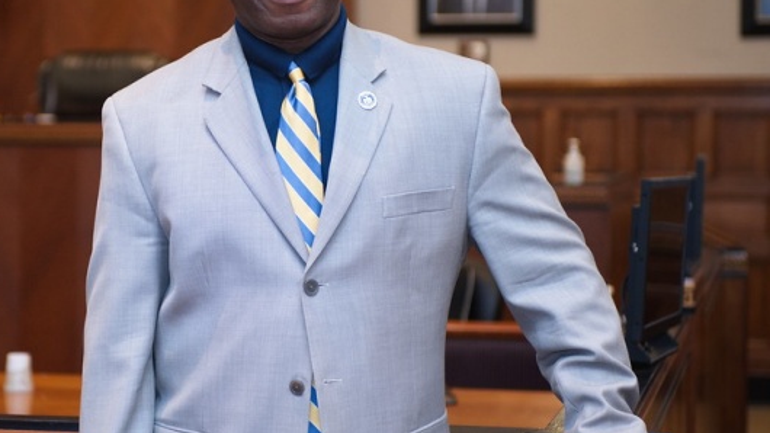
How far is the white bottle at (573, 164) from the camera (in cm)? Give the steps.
Opposite edges: (574, 137), (573, 185)
True span ~ 21.4 cm
Apparent span = sqrt((574 - 573)**2 + (185 - 137)**2) = 48 px
Focal length ~ 1440 px
Distance = focal length * true span / apparent span = 1440 * 21.4 / 48 = 642.0 cm
